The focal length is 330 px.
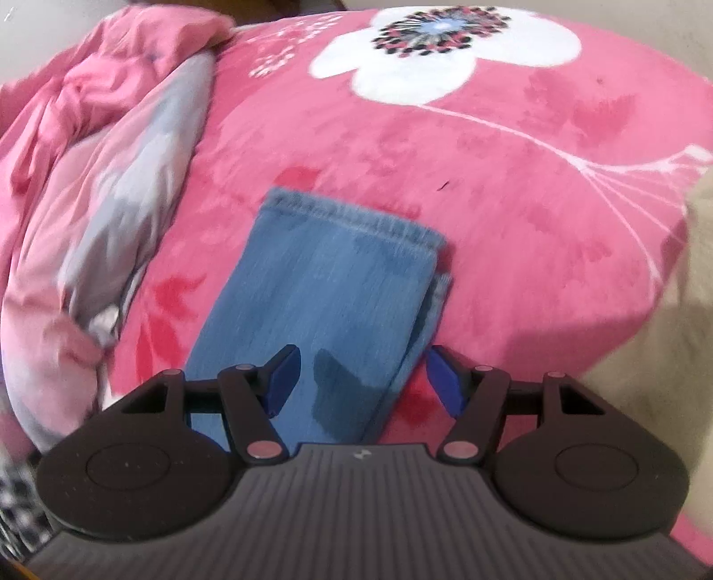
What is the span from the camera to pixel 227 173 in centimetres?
30.7

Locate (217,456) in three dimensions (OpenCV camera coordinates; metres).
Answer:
(-0.028, 0.033, 0.053)

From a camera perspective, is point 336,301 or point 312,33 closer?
point 336,301

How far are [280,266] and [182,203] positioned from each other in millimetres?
230

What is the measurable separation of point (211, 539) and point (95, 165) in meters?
0.484

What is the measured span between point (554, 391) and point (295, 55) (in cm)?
45.2

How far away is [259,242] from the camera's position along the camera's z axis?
0.205 m

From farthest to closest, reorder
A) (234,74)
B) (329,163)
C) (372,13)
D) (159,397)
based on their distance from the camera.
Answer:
1. (234,74)
2. (372,13)
3. (329,163)
4. (159,397)

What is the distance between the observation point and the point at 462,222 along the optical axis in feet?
0.540

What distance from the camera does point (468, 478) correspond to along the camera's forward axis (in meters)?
0.050

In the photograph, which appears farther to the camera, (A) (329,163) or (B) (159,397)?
(A) (329,163)

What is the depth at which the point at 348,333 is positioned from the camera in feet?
0.532

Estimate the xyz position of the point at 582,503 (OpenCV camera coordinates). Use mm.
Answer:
(37, 37, 38)

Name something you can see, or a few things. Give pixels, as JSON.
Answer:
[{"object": "blurry cream-coloured fabric", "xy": [695, 268]}]

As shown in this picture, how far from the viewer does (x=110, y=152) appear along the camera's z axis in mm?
320

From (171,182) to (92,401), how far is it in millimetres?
272

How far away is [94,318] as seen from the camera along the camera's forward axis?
11.07 inches

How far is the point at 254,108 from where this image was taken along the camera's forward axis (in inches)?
13.48
